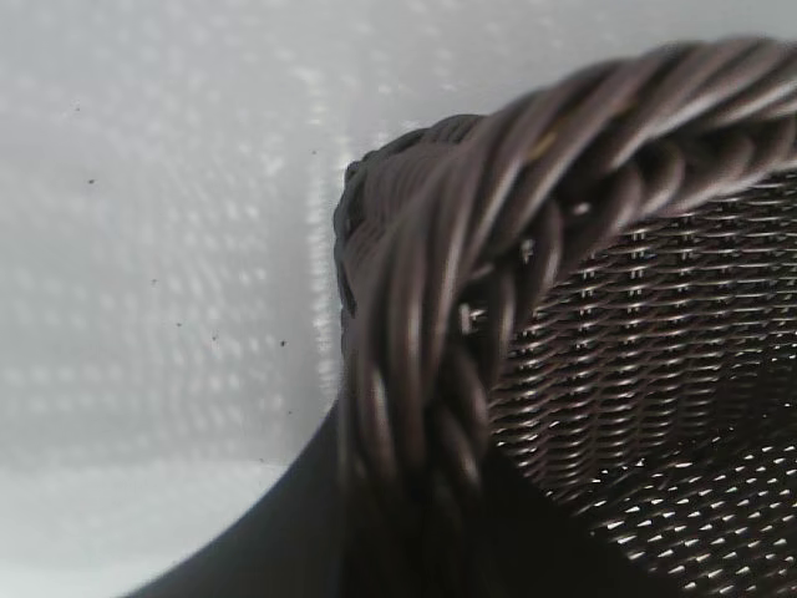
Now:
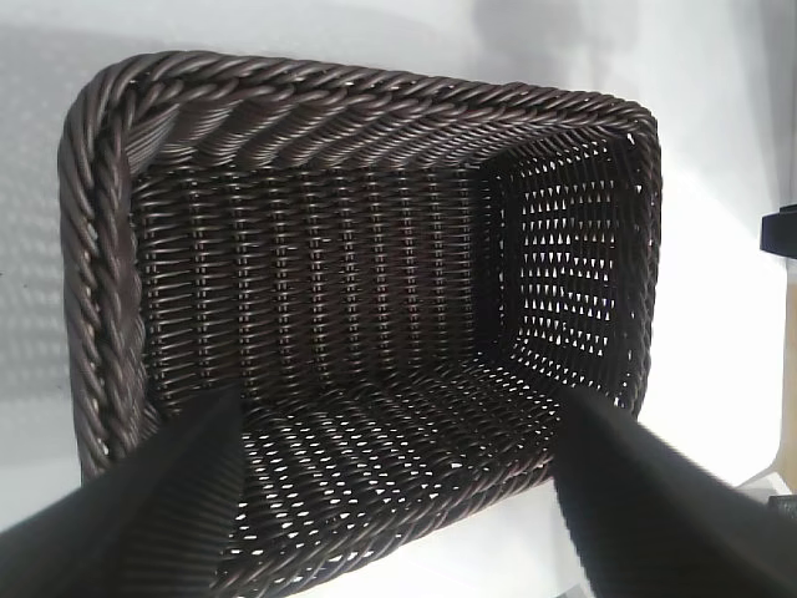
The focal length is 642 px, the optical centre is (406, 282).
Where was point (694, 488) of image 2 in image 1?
on the gripper
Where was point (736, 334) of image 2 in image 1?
out of view
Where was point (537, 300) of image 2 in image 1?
out of view
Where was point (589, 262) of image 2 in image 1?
out of view
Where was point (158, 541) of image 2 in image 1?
on the gripper
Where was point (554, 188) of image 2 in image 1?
out of view
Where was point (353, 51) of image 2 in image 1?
out of view
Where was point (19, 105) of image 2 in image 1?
[189, 52]
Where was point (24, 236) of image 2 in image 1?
[205, 266]
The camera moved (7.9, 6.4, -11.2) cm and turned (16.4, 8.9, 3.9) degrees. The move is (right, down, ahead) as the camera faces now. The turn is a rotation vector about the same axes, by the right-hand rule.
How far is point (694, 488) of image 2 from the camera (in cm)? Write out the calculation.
Match in image 1: it moves with the camera, so can't triangulate
Depth: about 8.7 cm
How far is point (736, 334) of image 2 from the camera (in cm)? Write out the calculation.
Match in image 1: out of view, so can't triangulate
Depth: about 60.9 cm
